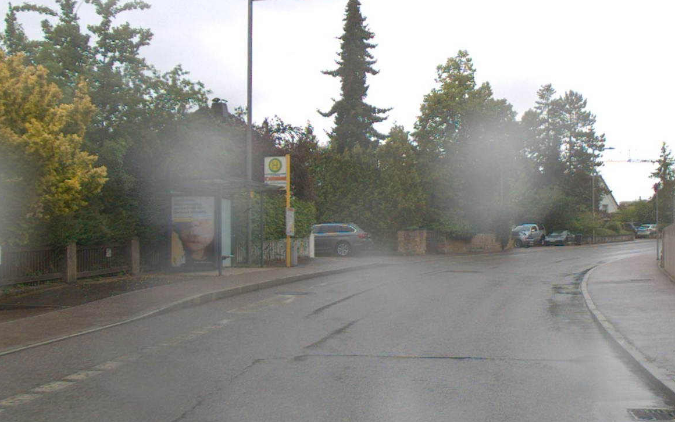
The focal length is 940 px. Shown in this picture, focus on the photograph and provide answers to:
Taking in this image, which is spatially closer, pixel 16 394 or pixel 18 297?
pixel 16 394

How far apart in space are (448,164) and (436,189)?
8.03 feet

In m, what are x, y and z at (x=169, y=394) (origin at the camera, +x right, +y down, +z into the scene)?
(-1.53, 1.60, 8.69)

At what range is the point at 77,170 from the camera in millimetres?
17893

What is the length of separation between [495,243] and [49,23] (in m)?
40.6

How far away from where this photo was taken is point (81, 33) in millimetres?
22738

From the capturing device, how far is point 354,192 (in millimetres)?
48990

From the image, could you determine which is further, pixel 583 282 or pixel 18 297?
pixel 583 282

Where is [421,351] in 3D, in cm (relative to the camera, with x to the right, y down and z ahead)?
(106, 169, 1179)

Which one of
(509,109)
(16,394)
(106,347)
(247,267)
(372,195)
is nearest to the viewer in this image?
(16,394)

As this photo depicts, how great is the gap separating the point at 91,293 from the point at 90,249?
11.3ft

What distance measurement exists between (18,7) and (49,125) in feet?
7.76

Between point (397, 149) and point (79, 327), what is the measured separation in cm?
3505

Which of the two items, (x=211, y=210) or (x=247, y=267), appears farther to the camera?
(x=247, y=267)

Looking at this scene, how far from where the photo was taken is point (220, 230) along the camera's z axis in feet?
79.6

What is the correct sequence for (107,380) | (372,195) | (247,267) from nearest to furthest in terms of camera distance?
(107,380) < (247,267) < (372,195)

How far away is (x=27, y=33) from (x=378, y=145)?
36.1 metres

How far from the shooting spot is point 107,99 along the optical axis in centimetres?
2175

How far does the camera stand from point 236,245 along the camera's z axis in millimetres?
29788

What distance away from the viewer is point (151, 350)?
11.6 meters

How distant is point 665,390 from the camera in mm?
8853

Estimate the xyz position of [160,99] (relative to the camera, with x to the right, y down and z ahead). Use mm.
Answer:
(-4206, -2553, 22947)

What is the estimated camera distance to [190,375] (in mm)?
9904
